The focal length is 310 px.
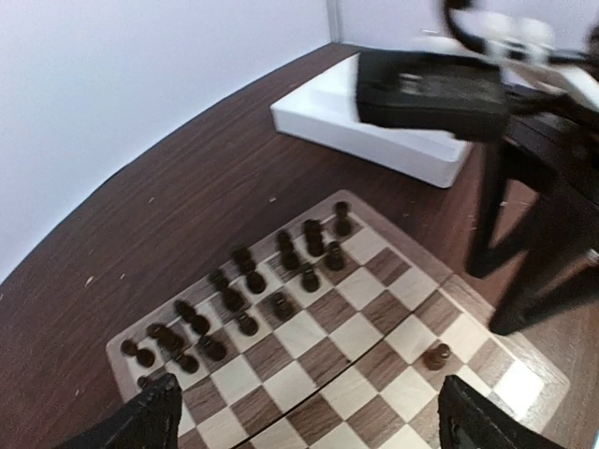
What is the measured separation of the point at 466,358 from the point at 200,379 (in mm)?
202

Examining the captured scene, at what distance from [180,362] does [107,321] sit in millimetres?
139

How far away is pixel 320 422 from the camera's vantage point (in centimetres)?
18.8

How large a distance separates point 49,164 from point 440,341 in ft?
1.885

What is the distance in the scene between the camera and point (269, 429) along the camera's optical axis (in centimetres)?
18.8

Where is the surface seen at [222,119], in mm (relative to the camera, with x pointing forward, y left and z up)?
(509, 149, 199)

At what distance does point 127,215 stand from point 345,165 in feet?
0.995

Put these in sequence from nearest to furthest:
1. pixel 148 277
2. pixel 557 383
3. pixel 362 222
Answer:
pixel 557 383 < pixel 362 222 < pixel 148 277

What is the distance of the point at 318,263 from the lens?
27.1cm

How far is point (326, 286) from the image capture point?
0.255 meters

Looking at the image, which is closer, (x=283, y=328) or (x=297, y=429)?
(x=297, y=429)

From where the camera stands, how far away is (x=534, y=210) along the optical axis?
14.4 cm

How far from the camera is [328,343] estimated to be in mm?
225

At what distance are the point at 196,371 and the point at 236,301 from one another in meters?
0.067

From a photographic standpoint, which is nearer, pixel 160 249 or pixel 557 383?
pixel 557 383

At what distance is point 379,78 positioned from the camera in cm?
7.9

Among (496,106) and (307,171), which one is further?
(307,171)

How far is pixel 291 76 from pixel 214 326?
53.2cm

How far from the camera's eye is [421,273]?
0.251 metres

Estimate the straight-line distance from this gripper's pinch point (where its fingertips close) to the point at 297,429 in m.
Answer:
0.124

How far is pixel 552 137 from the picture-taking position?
9.3 centimetres

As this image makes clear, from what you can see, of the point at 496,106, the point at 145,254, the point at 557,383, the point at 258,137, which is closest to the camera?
the point at 496,106

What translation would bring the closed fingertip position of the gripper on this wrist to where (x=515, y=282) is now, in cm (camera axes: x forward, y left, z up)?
(1.5, -8.3, 3.3)

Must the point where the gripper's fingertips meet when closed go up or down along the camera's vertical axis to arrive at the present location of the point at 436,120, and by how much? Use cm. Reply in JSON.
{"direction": "up", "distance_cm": 8.6}

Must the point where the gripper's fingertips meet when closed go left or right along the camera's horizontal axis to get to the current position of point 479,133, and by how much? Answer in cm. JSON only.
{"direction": "right", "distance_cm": 5.1}

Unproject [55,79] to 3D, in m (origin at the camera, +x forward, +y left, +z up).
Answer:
(0.331, 0.383, 0.234)

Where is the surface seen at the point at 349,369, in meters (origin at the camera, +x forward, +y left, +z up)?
(0.209, -0.030, -0.097)
